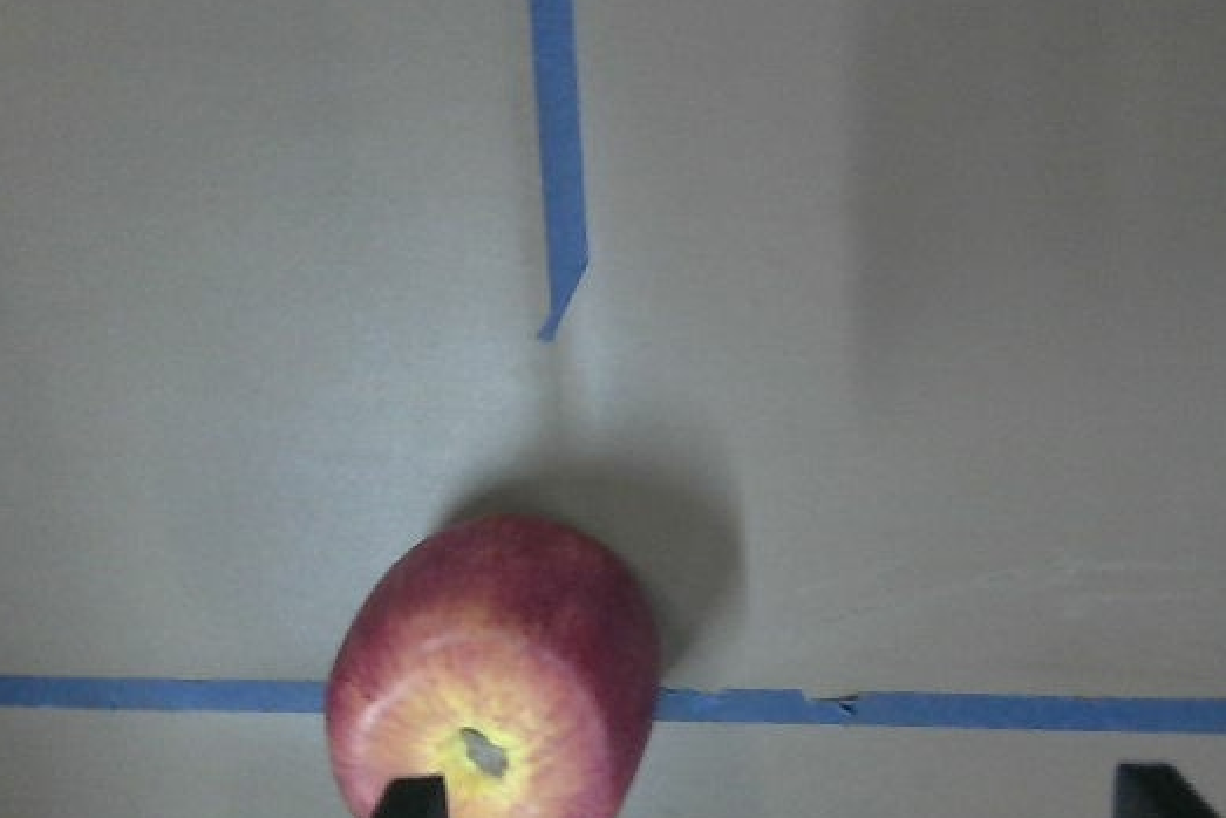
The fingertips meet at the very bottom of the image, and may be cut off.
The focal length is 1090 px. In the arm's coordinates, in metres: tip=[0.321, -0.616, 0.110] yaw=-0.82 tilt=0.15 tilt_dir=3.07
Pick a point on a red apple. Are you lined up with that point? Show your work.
Red apple: at (498, 657)
Going straight down, the gripper lands at: (791, 537)
Gap right in the image ≈ -0.060 m
Gap up in the image ≈ -0.008 m
Image right, in the arm's axes = (cos(yaw), sin(yaw)) = (cos(-0.82), sin(-0.82)) = (0.682, -0.731)
Image up, in the arm's axes = (-sin(yaw), cos(yaw)) = (0.731, 0.682)
Move = gap right * image right + gap up * image up = -0.060 * (0.682, -0.731) + (-0.008) * (0.731, 0.682) = (-0.047, 0.038) m
Target = tip + move = (0.321, -0.616) + (-0.047, 0.038) = (0.274, -0.578) m
Distance to move = sqrt((-0.047)^2 + 0.038^2) = 0.060 m
Lined up (within 0.02 m)? 0.060 >= 0.02, so no
